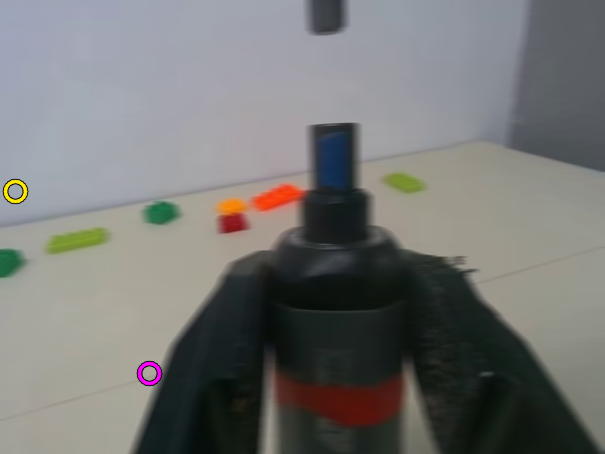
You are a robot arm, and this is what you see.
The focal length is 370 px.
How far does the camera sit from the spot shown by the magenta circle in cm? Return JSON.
{"answer_cm": 25.7}
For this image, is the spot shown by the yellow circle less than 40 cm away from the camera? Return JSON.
{"answer": false}
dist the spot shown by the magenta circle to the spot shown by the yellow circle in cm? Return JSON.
{"answer_cm": 44.5}
